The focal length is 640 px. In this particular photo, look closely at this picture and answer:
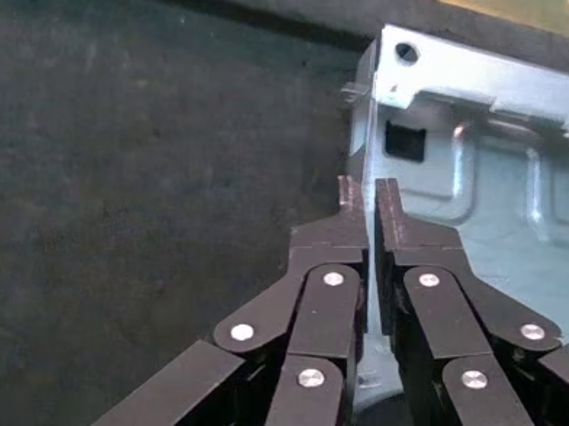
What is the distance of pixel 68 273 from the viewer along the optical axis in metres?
0.173

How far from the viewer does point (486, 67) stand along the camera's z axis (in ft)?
0.597

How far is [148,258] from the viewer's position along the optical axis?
0.179 m

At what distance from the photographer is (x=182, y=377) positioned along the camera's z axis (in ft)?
0.304

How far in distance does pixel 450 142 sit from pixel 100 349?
4.61 inches

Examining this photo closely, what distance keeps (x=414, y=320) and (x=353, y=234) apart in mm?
33

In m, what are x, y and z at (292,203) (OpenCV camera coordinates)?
(0.003, -0.003, 0.192)

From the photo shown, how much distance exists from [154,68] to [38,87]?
33 mm

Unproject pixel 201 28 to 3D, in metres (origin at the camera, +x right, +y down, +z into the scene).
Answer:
(-0.026, -0.058, 0.200)

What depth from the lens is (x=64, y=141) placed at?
0.598 feet

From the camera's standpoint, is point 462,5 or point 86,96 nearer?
point 86,96

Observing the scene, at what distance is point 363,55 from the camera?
204mm

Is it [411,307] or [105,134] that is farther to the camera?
[105,134]

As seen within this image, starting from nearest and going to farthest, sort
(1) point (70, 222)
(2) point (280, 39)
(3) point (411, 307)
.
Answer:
(3) point (411, 307) → (1) point (70, 222) → (2) point (280, 39)

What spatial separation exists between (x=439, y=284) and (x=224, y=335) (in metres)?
0.040

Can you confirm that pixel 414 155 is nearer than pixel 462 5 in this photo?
Yes

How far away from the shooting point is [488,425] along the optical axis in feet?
0.263

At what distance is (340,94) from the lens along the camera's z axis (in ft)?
0.668

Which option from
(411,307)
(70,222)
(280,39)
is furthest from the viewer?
(280,39)

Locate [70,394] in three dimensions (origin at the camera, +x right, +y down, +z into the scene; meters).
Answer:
(-0.054, 0.046, 0.166)

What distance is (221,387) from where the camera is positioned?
92 mm

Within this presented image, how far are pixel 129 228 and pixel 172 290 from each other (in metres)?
0.021

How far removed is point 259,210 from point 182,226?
2.3 cm
